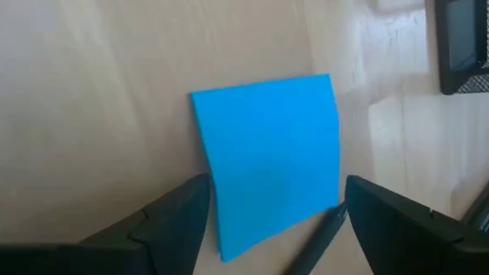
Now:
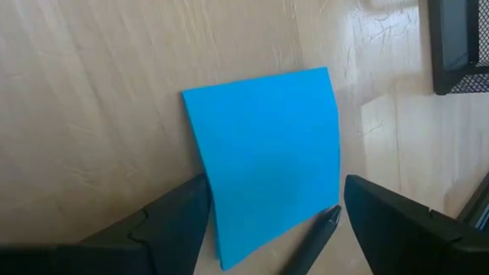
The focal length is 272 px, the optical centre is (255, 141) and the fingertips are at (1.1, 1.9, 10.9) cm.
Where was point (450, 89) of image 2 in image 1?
[457, 89]
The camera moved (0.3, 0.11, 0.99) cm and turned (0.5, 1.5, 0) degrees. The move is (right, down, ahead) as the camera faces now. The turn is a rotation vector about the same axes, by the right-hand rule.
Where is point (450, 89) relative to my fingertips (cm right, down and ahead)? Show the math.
In image 1: (457, 89)
Lens distortion: small
With the camera's turn undone = (457, 89) rotated by (-0.5, -1.5, 0) degrees = (446, 92)
Disparity in x = 446 - 450 = -4 px, too small to triangulate
Depth ≈ 23.5 cm
Right of the camera ≈ 17.1 cm
Down from the camera ≈ -4.6 cm
From the fingertips = (right, down, depth) - fingertips = (17.1, -4.6, 23.5) - (1.1, 1.9, 10.9) = (16.0, -6.5, 12.6) cm
If I closed now, would that point be between the fingertips? no
